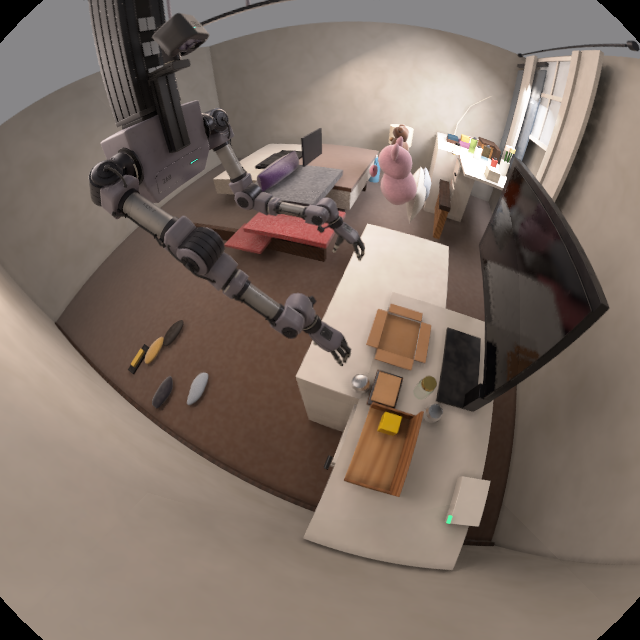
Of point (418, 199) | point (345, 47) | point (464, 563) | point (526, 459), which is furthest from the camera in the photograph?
point (345, 47)

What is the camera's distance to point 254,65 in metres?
2.773

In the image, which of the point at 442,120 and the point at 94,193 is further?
the point at 442,120

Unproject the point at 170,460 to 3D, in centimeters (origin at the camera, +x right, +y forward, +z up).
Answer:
(-65.1, 86.0, -61.2)

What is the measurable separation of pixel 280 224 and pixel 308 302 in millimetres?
1773

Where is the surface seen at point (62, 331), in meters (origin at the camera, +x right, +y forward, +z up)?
(-3.200, 2.009, -0.143)

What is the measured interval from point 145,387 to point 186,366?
0.448 m

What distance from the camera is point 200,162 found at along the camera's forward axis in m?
0.665

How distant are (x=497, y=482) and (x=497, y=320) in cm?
142.3

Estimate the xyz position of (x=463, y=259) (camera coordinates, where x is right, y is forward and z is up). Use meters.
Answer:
(1.649, 2.557, 0.695)

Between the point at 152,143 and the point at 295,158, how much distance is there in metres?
2.517

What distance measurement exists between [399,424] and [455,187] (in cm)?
315.0

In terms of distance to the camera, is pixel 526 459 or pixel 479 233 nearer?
pixel 526 459

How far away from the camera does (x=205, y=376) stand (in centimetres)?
181.0

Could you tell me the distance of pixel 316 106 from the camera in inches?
128.71

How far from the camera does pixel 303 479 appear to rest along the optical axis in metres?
1.430

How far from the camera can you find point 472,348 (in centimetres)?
100.1

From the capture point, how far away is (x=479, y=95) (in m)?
2.136

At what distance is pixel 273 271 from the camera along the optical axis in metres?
2.474

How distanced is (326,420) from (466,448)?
879mm

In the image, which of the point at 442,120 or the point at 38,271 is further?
the point at 442,120

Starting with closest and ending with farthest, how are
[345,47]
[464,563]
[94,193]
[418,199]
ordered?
[94,193] → [464,563] → [418,199] → [345,47]

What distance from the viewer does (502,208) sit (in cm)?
91.7
